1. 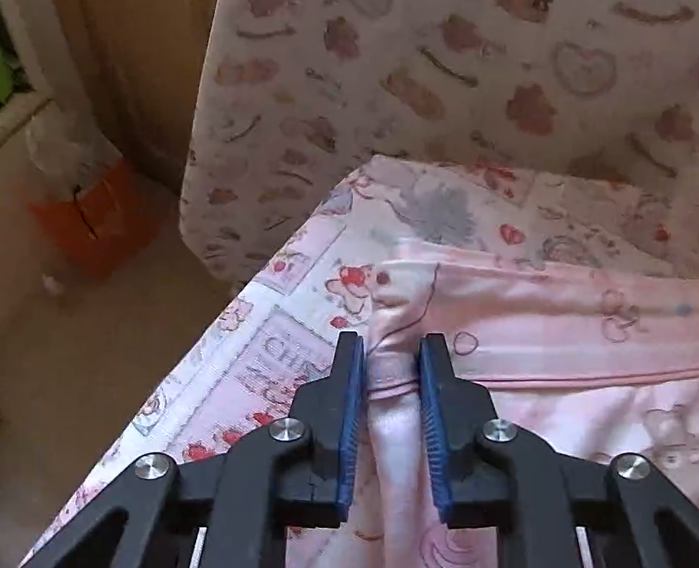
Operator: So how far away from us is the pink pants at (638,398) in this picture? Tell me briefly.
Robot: Roughly 12.0 cm from the viewpoint.
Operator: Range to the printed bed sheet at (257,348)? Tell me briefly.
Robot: 13.5 cm or so.
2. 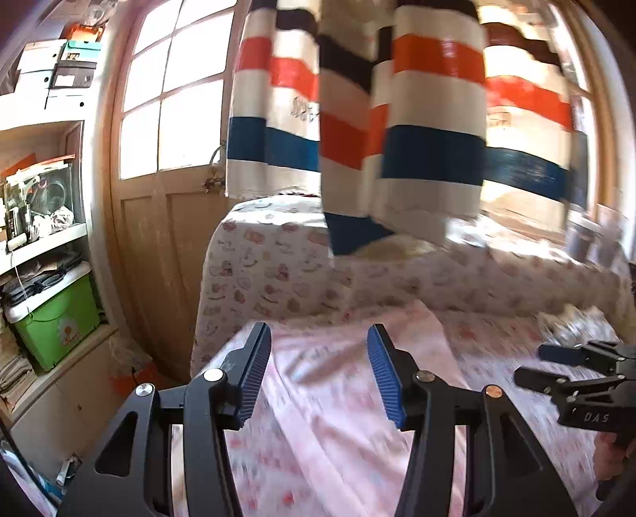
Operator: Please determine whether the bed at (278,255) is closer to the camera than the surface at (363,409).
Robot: Nope
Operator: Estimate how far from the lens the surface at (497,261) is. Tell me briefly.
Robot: The surface at (497,261) sits about 36.8 cm away.
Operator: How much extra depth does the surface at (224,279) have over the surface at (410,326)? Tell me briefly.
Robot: Approximately 15.5 cm.
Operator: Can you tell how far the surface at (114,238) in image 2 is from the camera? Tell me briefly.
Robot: Looks like 80.7 cm.
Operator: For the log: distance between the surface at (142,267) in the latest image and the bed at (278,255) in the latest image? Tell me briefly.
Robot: roughly 73.7 cm
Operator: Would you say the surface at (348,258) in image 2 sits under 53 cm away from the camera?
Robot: Yep
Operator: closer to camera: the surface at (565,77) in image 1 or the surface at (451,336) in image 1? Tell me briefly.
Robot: It's the surface at (451,336) in image 1.
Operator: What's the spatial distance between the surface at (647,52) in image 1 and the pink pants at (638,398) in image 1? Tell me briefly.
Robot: Around 15.7 cm, point to point.
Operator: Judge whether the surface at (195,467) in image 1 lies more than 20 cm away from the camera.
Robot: Nope
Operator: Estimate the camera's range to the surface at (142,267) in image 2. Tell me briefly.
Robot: It's roughly 82.8 cm from the lens.
